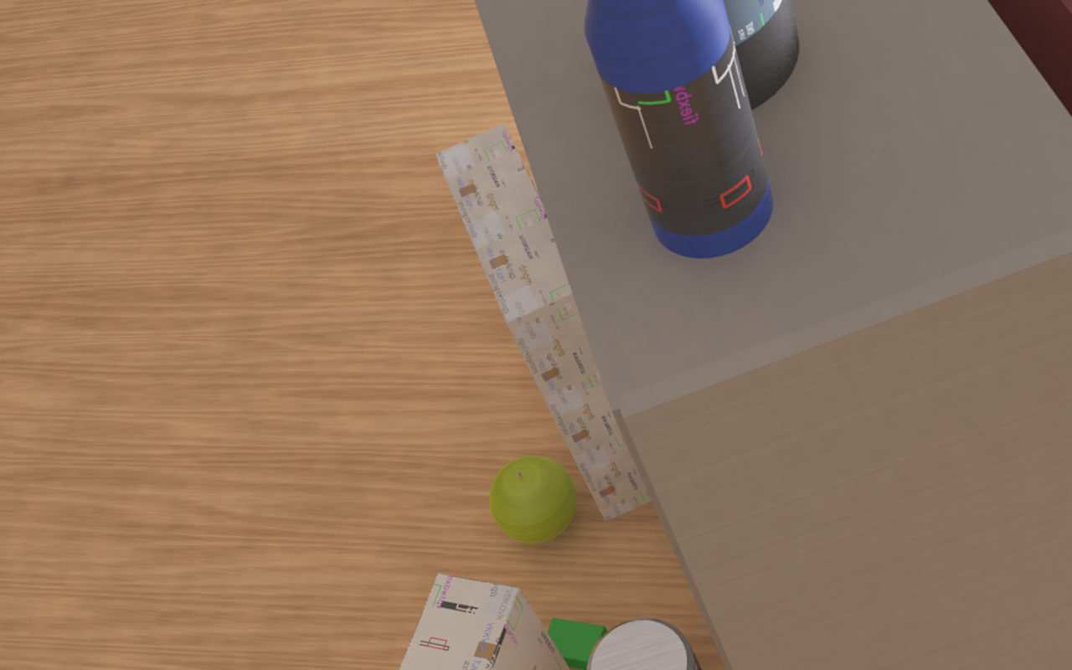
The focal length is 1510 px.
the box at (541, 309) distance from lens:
102 cm
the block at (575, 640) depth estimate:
114 cm
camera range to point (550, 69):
75 cm
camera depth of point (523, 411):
131 cm
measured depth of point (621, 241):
66 cm
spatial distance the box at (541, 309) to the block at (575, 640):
28 cm
